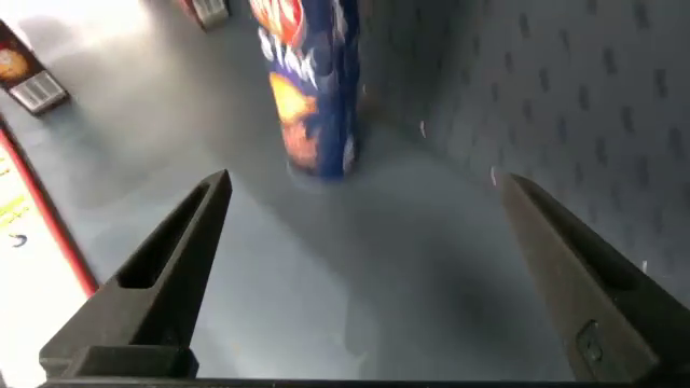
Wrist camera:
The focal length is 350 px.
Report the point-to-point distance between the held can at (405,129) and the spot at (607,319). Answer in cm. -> not in frame
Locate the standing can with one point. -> (313,86)
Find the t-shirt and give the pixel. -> no t-shirt in this image
